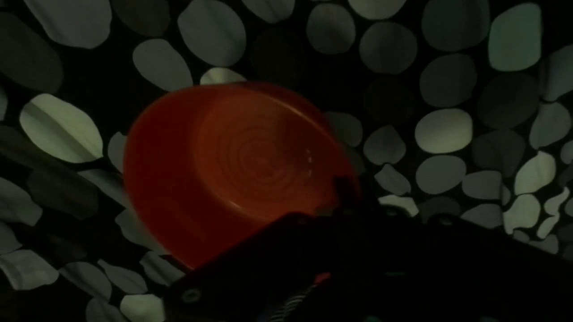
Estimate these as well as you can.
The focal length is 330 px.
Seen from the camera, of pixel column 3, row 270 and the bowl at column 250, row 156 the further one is pixel column 3, row 270.
